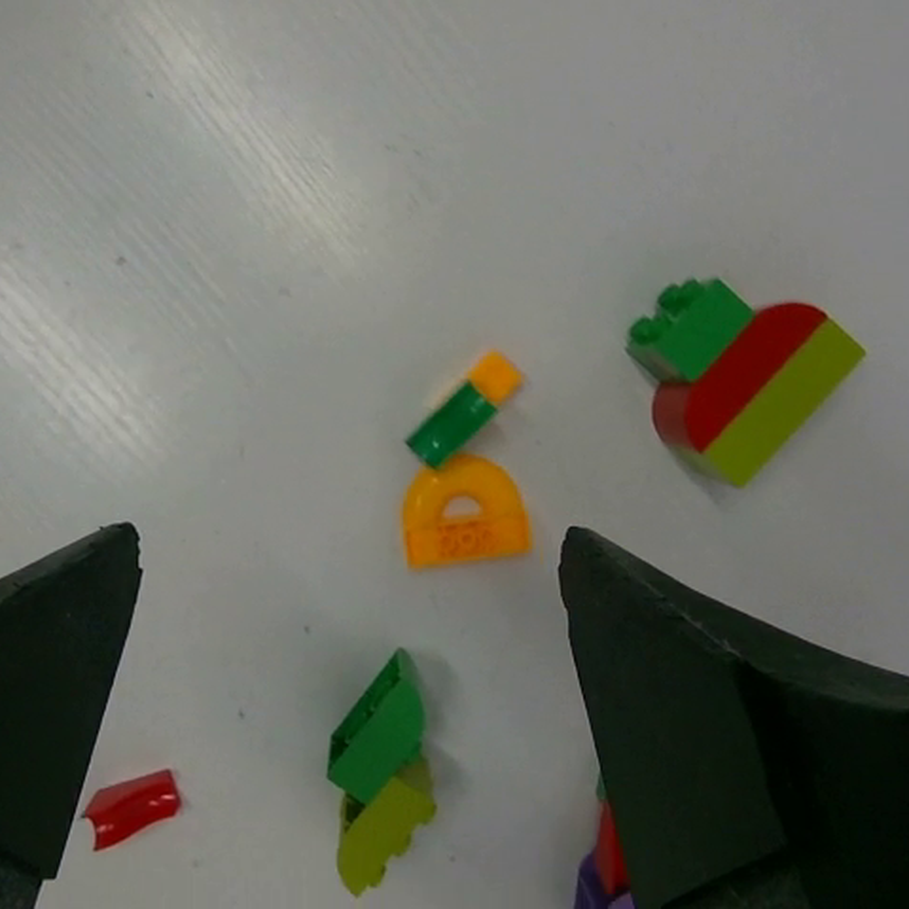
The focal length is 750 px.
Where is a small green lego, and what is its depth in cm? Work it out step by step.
Pixel: (675, 341)
Edges: (647, 370), (726, 286)
Size in pixels = √((726 − 647)² + (370 − 286)²) = 115 px
Actual size ≈ 3.9 cm
Depth = focal length × actual size / size in pixels = 750 × 3.9 / 115 = 25.4 cm
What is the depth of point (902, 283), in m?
0.279
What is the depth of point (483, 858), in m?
0.306
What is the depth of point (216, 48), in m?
0.272
